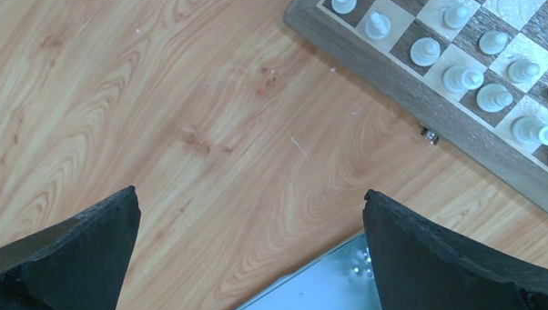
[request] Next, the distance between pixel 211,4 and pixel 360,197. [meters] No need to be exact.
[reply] around 0.21 meters
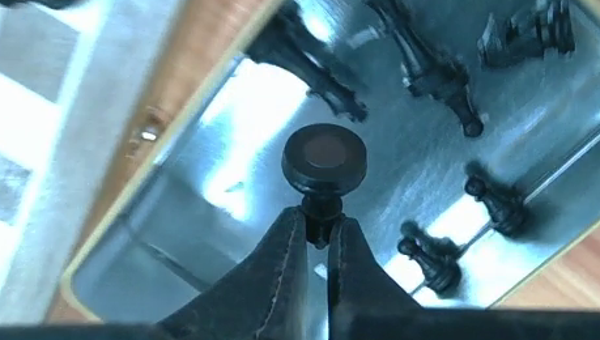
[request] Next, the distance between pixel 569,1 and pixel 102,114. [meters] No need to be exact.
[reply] around 0.17 meters
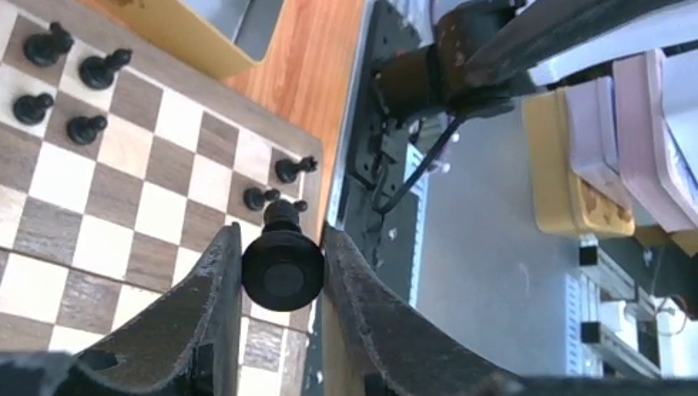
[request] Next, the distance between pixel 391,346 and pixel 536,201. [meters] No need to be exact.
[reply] around 0.77 meters
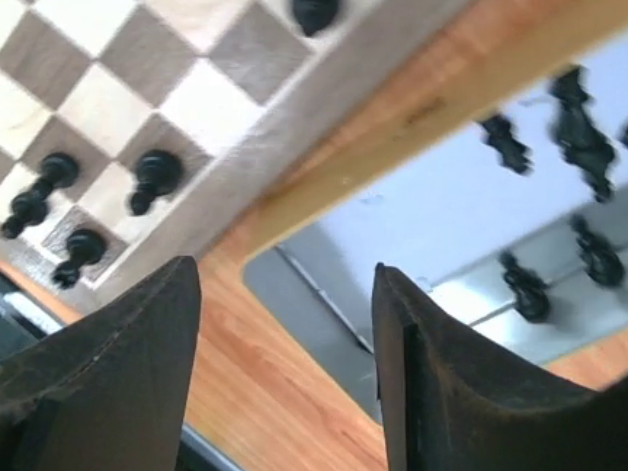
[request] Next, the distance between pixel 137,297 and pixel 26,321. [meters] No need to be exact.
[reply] around 0.27 meters
